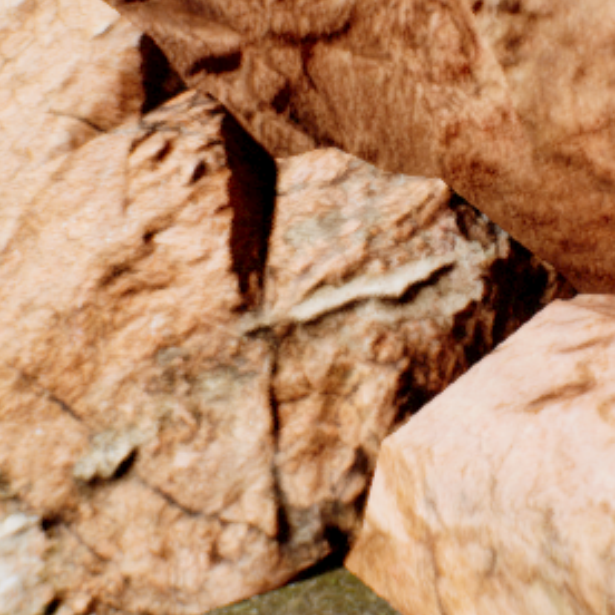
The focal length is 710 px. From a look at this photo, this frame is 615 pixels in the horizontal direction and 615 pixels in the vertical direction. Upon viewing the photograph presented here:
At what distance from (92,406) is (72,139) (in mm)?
3125

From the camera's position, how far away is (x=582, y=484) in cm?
564

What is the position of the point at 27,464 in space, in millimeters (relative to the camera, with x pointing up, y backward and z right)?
(-1408, -7757, -2520)

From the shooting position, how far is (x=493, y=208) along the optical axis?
824cm

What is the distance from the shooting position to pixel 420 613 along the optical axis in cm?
656

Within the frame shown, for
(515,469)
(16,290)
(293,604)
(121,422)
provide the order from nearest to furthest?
(515,469) → (293,604) → (121,422) → (16,290)

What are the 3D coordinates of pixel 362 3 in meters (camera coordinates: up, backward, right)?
(3.38, -7.59, 0.60)

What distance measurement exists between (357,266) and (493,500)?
115 inches

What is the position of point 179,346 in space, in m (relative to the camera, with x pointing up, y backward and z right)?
(-0.33, -7.58, -1.17)

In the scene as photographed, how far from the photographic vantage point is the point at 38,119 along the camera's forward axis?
29.0 ft

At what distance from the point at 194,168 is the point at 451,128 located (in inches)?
116

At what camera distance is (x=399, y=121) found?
802 centimetres

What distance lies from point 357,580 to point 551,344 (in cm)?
303

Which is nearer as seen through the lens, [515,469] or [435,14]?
[515,469]

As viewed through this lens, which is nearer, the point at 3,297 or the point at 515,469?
the point at 515,469

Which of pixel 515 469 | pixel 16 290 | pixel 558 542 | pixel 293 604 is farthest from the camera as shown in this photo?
pixel 16 290

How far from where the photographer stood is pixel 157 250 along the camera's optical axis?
26.1 ft

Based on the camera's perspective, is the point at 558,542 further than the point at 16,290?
No

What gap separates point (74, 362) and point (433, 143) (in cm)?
435

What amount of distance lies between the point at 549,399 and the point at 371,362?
1830 mm

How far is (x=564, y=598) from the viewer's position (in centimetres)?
522

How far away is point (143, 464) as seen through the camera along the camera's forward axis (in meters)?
7.51

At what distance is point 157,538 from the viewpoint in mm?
7404
